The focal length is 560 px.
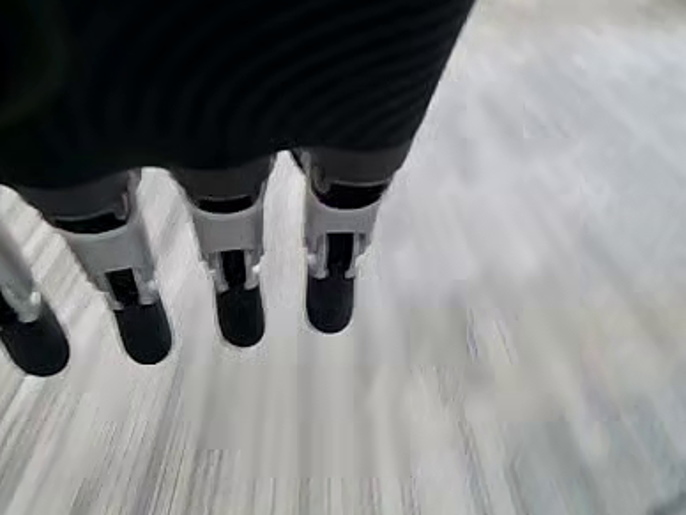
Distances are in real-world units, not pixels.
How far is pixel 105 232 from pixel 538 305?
31.10 inches

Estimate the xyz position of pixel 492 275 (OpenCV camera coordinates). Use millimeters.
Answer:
(231, 29, 871)

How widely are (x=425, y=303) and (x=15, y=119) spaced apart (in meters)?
0.787

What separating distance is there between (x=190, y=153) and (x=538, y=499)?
2.090ft

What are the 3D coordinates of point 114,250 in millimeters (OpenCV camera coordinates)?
(-50, -1, 121)

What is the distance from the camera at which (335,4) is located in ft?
0.213

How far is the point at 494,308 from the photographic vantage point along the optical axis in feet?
2.691

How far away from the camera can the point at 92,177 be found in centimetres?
7.5

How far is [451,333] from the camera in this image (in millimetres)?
786

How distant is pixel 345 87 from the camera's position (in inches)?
2.97

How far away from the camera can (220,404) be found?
2.249ft

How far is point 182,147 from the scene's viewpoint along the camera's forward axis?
2.97 inches

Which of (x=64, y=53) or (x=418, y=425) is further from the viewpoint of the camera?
(x=418, y=425)

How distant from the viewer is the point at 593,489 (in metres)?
0.609

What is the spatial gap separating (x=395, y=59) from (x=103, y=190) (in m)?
0.056

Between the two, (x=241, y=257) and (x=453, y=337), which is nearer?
(x=241, y=257)

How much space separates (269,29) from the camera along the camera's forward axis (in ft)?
0.214

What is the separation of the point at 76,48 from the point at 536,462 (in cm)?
68.0

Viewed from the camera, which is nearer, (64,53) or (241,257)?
(64,53)

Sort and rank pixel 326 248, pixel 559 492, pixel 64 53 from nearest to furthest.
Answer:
pixel 64 53
pixel 326 248
pixel 559 492

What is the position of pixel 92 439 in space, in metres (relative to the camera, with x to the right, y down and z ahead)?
(-0.298, 0.217, 0.641)

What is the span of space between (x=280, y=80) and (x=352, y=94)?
1.0cm

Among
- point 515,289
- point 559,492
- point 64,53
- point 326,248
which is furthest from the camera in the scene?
point 515,289
